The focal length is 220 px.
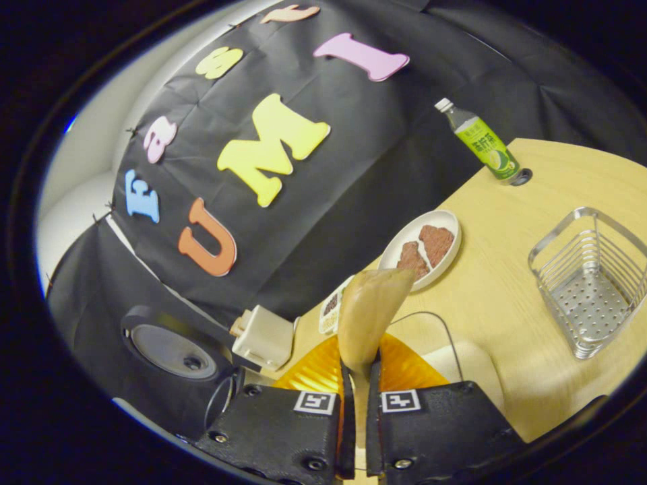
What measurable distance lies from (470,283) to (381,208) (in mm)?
405

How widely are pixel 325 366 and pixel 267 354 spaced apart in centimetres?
55.9

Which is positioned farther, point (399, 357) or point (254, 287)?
point (254, 287)

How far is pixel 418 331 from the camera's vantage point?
0.277 m

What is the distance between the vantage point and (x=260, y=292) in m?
0.832

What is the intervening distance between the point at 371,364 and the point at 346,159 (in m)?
0.596

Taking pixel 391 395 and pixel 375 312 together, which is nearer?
pixel 391 395

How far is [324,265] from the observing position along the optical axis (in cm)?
73.6

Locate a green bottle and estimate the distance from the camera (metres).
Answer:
(480,141), 0.252 metres

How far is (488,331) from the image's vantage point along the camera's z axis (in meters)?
0.176

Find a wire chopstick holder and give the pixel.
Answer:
(591, 279)

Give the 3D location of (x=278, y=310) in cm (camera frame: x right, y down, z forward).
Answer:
(-19.1, 31.2, 83.8)

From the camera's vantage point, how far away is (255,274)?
31.67 inches

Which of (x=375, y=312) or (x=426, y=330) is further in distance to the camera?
(x=426, y=330)

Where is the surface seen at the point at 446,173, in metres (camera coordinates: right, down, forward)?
(0.343, -0.229, 0.515)

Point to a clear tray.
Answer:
(456, 360)

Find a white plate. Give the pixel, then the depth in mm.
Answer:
(422, 246), 416 mm

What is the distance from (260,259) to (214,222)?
248 mm

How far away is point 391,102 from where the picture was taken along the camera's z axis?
17.89 inches

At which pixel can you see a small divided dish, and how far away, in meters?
(330, 310), 0.551 meters

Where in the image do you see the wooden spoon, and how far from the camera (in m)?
[368,316], 0.093 m

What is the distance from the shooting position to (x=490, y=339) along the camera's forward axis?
166 mm

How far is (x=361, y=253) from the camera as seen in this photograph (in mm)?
691
